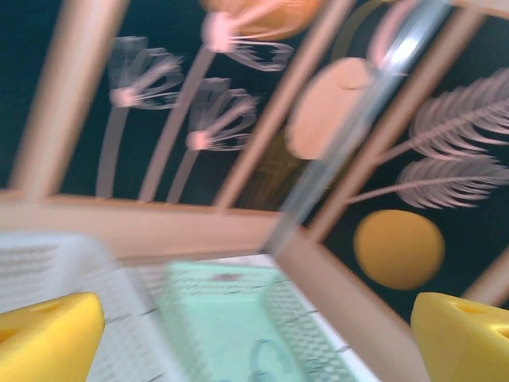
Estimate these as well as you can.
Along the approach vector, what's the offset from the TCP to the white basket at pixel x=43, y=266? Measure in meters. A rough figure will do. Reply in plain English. The gripper's remaining advance to be level with the white basket is 0.23 m.
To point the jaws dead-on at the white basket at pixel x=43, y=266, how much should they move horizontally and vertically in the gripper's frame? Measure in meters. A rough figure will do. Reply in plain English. Aligning the claw with the white basket at pixel x=43, y=266 in the tool frame takes 0.26 m left and 0.18 m down.
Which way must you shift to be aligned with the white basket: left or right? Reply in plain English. With the gripper as reference, the white basket sits to the left.
